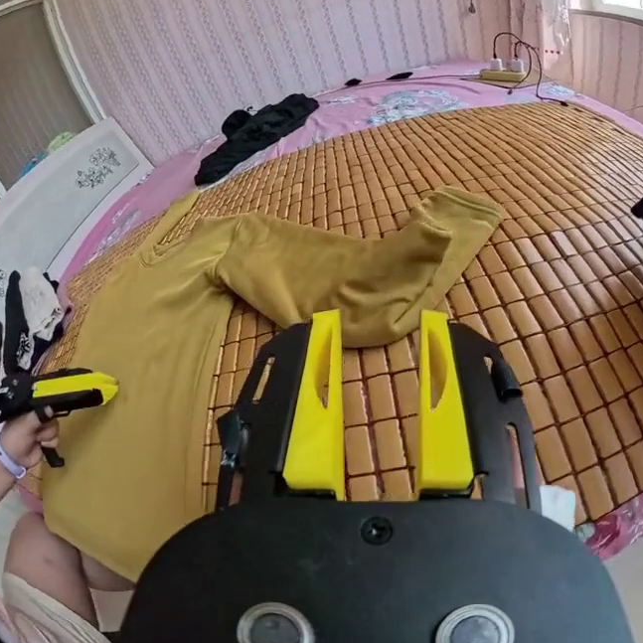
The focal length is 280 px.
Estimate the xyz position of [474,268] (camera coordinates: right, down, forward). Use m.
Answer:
(0.162, -0.057, 0.266)

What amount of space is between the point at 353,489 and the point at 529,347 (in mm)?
190

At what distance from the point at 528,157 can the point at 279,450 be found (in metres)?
0.565

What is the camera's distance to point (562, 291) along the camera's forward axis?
0.207 meters

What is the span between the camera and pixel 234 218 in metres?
0.549

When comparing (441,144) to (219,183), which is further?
(219,183)

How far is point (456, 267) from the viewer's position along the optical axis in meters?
0.273

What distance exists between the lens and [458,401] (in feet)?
0.233

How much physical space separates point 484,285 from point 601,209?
0.800ft

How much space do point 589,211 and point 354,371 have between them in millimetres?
378

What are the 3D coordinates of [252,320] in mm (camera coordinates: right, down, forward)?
(-85, -1, 346)

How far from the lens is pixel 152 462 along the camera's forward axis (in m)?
0.281

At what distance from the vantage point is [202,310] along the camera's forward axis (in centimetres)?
40.2

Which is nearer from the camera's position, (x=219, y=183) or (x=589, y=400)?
(x=589, y=400)

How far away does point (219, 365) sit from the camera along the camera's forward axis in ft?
1.068

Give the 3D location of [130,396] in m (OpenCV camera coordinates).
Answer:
(-0.283, 0.106, 0.360)

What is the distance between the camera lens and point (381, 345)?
25.6 centimetres

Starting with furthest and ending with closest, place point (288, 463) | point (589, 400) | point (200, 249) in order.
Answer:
point (200, 249) → point (589, 400) → point (288, 463)

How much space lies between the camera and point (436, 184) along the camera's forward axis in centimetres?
38.2

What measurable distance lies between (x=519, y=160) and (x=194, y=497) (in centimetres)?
66.1

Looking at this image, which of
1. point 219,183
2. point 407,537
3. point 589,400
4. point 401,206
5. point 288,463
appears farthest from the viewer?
point 219,183

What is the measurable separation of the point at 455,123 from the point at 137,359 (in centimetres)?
80.5
